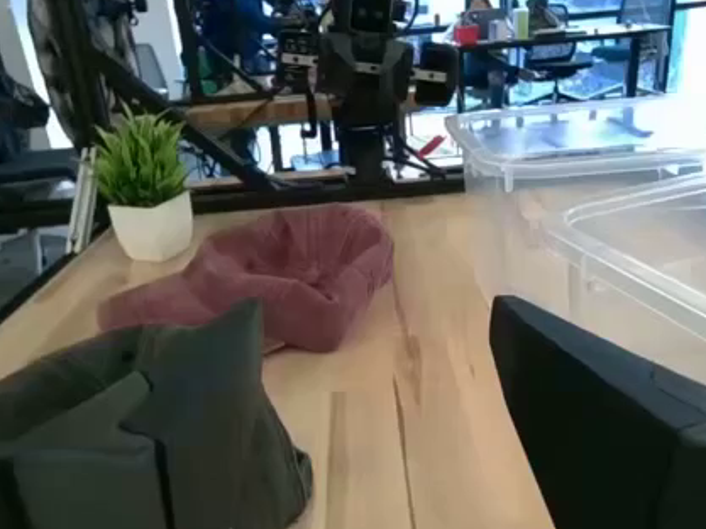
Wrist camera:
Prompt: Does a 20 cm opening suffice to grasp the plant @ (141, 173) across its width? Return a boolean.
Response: True

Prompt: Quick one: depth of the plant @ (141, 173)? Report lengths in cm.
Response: 57.7 cm

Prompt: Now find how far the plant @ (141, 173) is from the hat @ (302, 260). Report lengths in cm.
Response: 19.7 cm

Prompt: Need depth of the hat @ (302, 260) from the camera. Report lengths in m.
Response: 0.537 m

